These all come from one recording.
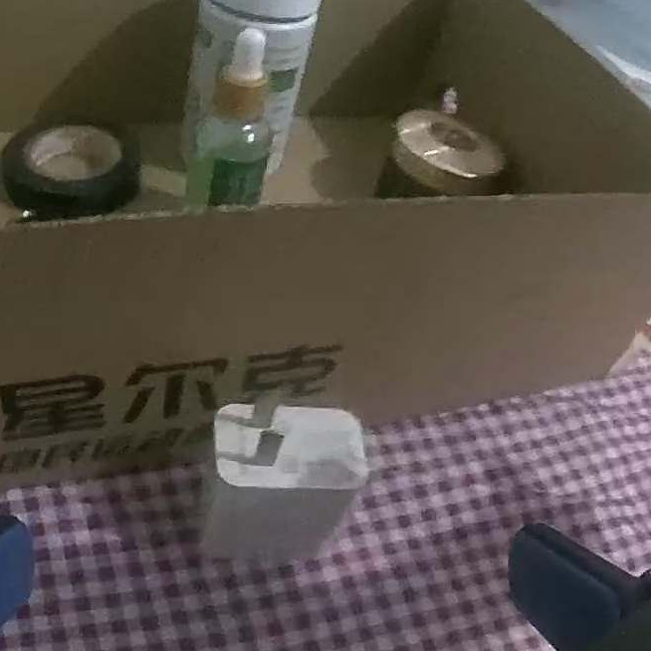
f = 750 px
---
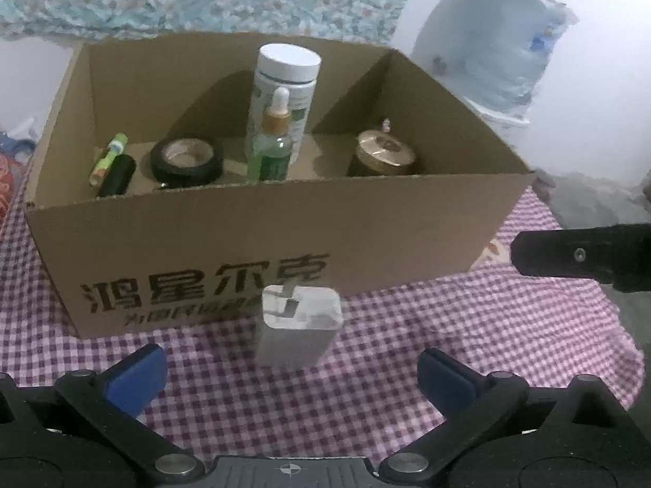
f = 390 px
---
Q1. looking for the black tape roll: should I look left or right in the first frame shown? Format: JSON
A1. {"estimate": "left"}

